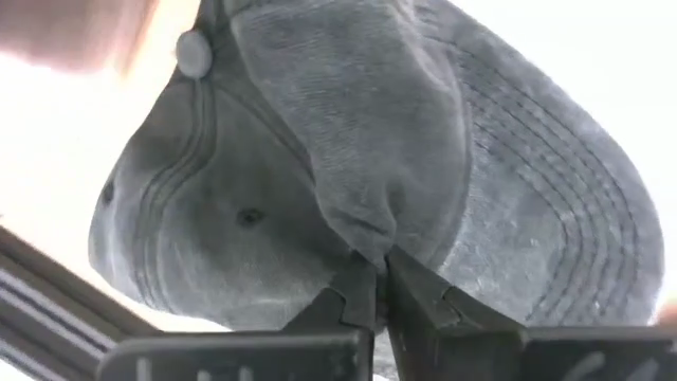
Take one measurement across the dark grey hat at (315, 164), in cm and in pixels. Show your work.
Actual size ≈ 17.2 cm
Opposite edges: (116, 164), (630, 164)
Apparent size = 630 − 116 = 514 px
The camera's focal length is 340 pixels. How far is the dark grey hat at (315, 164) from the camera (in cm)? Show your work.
Depth = focal length × actual size / apparent size = 340 × 17.2 / 514 = 11.4 cm
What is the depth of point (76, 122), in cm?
16.9
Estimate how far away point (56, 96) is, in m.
0.163
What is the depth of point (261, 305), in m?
0.110
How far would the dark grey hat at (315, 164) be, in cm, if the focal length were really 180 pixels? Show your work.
Depth = focal length × actual size / apparent size = 180 × 17.2 / 514 = 6.0 cm
